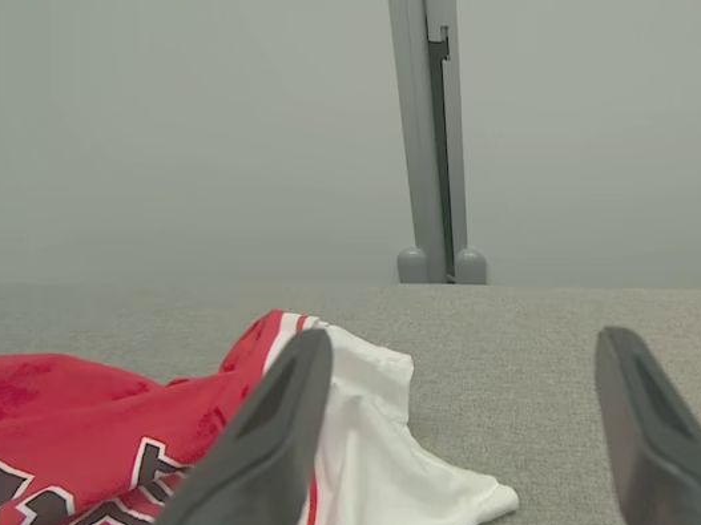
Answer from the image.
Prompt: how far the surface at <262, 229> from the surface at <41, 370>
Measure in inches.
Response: approx. 21.5 inches

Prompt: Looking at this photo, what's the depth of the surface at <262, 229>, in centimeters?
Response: approx. 88.0 centimeters

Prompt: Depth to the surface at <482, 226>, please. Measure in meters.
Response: approx. 0.793 meters

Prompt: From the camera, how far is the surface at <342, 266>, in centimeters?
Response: approx. 87.6 centimeters

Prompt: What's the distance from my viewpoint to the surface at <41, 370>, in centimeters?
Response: approx. 34.4 centimeters

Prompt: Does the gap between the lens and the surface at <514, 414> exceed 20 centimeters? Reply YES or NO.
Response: YES

